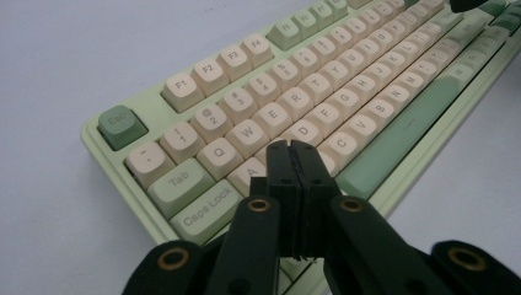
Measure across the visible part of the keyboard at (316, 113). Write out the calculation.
Real span ≈ 25.8 cm
Edges: (88, 149), (489, 87)
Apparent span = √((489 − 88)² + (149 − 87)²) = 406 px
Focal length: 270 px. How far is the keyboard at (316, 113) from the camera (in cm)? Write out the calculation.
Depth = focal length × real span ÷ apparent span = 270 × 25.8 ÷ 406 = 17.2 cm
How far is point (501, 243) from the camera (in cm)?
14.5
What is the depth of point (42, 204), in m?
0.147
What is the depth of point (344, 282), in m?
0.062
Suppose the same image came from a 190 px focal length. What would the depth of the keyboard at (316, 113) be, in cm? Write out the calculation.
Depth = focal length × real span ÷ apparent span = 190 × 25.8 ÷ 406 = 12.1 cm
